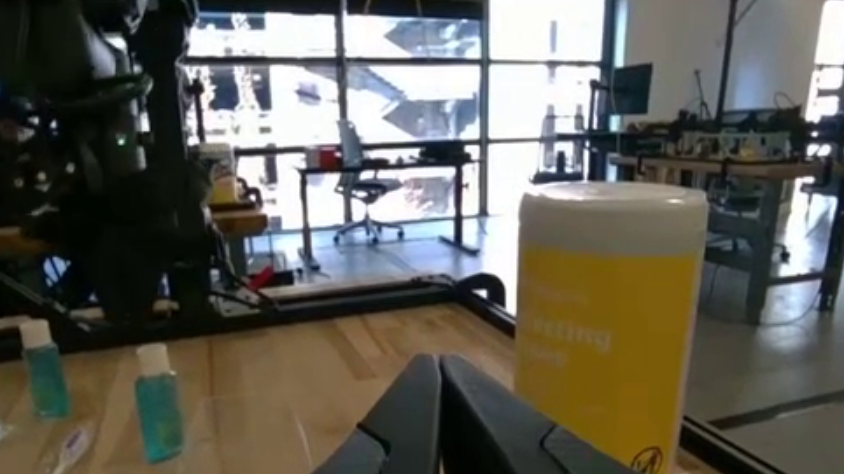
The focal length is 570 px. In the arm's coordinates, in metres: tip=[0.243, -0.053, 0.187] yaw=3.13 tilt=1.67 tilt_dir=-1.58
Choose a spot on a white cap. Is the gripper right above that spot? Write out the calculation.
White cap: at (160, 369)
Spot straight below the gripper: below the picture
Offset right in the picture ≈ -0.202 m
Offset up in the picture ≈ 0.317 m
Picture right, in the arm's axes = (cos(yaw), sin(yaw)) = (cos(3.13), sin(3.13)) = (-1.000, 0.012)
Picture up, in the arm's axes = (-sin(yaw), cos(yaw)) = (-0.012, -1.000)
Move = offset right × picture right + offset up × picture up = -0.202 × (-1.000, 0.012) + 0.317 × (-0.012, -1.000) = (0.198, -0.319) m
Target = tip + move = (0.243, -0.053) + (0.198, -0.319) = (0.441, -0.372) m
Distance to move = √(0.198² + (-0.319)²) = 0.375 m
Lined up (within 0.02 m)? 0.375 ≥ 0.02, so no
